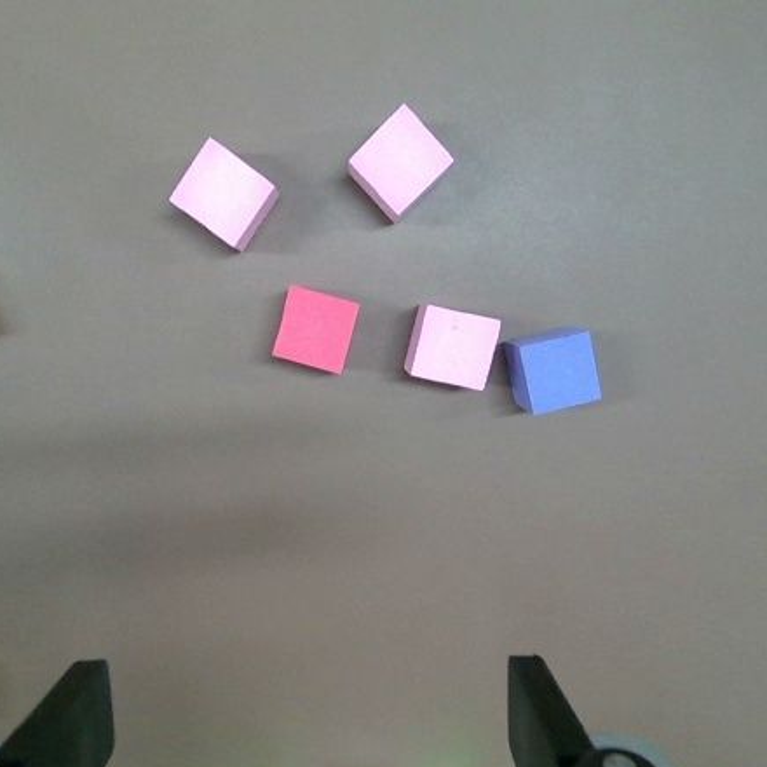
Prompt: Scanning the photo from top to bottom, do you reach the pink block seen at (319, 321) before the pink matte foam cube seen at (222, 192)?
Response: No.

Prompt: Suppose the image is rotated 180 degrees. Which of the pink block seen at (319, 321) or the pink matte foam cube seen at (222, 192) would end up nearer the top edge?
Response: The pink block.

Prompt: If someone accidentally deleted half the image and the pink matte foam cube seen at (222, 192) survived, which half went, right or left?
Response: Right.

